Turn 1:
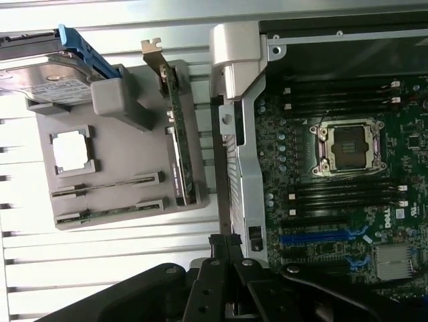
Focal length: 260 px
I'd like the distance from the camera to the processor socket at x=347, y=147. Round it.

Looks like 35 centimetres.

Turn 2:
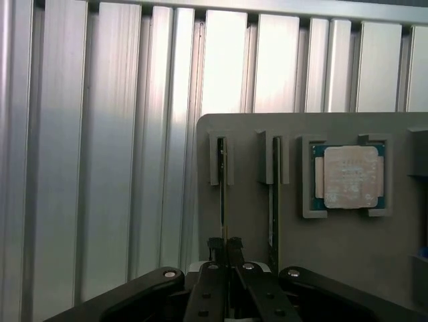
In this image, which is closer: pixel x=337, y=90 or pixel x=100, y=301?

The nearer one is pixel x=100, y=301.

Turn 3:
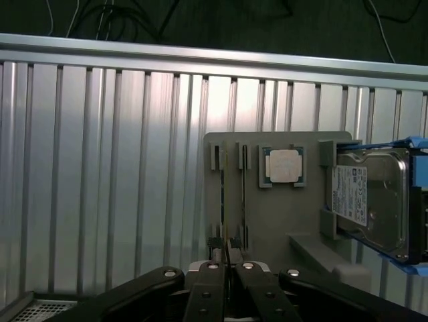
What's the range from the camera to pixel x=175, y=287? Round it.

I'd say 10 centimetres.

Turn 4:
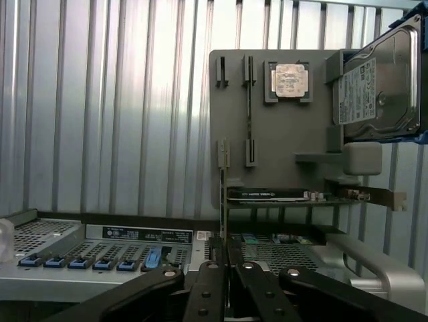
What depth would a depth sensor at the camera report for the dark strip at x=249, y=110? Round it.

Around 35 centimetres.

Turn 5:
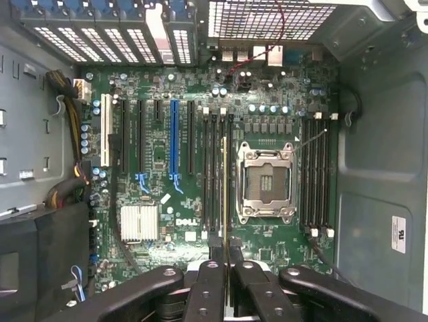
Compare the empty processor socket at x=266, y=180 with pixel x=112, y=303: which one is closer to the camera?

Pixel x=112, y=303 is closer to the camera.

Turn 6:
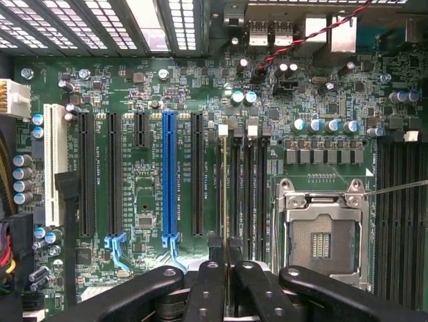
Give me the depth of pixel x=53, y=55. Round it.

Depth: 19 centimetres.

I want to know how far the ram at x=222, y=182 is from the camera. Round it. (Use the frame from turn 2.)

The ram at x=222, y=182 sits about 17 centimetres away.

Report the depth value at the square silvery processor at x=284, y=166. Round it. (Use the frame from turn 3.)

Close to 35 centimetres.

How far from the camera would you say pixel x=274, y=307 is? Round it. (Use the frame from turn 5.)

The camera is 8 centimetres from pixel x=274, y=307.

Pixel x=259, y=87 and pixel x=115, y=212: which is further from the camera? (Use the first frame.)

Pixel x=115, y=212 is further away.

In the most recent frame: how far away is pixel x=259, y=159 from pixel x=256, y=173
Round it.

Roughly 1 centimetre.

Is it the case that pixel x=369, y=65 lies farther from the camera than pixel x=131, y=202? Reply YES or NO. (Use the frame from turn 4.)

NO.

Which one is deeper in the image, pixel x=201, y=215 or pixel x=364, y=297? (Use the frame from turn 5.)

The more distant is pixel x=201, y=215.

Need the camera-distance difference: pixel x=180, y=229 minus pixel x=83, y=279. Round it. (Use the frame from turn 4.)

15 centimetres behind.

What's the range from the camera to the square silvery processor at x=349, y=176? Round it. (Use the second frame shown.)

18 centimetres.

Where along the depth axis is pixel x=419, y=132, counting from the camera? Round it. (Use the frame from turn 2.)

19 centimetres from the camera.

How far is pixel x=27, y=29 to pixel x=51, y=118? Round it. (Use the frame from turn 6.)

About 6 centimetres.

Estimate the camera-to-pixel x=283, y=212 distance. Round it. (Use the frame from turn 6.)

20 centimetres from the camera.

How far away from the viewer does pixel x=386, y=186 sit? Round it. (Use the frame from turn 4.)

Pixel x=386, y=186 sits about 38 centimetres away.

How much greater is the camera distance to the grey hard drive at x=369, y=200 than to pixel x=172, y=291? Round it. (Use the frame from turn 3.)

17 centimetres, approximately.

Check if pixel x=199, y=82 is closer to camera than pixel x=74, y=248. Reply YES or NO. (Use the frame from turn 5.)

NO.

